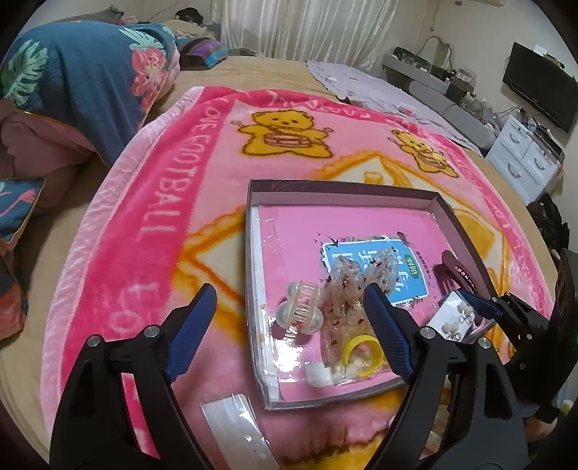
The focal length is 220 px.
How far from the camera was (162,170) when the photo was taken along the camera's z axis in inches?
11.52

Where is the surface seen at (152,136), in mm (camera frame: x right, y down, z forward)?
(-237, -164, 313)

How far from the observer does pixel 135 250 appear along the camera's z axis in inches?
8.17

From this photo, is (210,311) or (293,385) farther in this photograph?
(293,385)

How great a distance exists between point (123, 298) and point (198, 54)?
1.104 metres

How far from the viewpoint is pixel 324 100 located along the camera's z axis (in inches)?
21.83

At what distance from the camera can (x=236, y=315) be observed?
18.6 centimetres

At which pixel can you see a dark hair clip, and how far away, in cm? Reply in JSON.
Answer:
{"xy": [459, 269], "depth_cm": 21.6}

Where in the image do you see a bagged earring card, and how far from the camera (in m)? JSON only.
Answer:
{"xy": [457, 318], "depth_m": 0.156}

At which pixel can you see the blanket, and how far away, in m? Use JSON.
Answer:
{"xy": [163, 217], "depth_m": 0.242}

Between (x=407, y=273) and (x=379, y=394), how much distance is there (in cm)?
14.3

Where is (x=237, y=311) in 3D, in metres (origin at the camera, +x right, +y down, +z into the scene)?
(-0.046, 0.073, 0.189)

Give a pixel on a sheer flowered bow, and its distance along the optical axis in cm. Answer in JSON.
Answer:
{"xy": [354, 286], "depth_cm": 17.7}

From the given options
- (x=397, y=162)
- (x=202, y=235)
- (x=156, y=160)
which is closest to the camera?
(x=202, y=235)

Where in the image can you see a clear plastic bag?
(235, 427)

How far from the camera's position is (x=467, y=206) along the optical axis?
372 mm

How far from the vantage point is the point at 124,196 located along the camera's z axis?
0.251 meters

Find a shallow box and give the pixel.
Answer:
(253, 260)

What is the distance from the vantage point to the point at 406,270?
236mm

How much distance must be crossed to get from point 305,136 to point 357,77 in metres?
1.090

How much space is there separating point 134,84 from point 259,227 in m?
0.324

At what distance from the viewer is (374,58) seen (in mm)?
2023

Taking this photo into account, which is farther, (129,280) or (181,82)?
(181,82)
